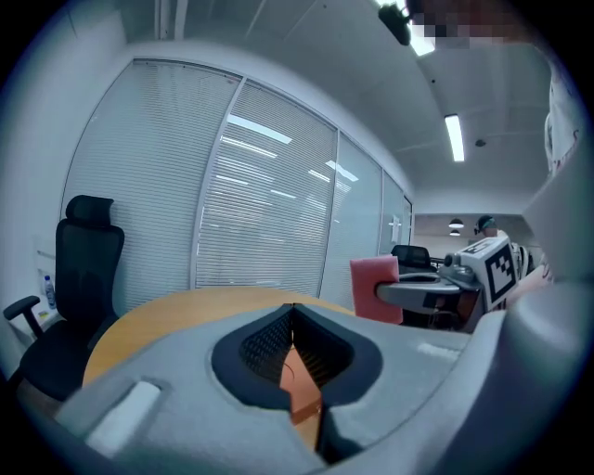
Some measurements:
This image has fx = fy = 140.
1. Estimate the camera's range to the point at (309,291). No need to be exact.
4 feet
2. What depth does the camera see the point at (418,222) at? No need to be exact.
11 feet
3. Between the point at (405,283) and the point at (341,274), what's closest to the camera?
the point at (405,283)
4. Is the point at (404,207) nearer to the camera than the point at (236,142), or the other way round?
the point at (236,142)
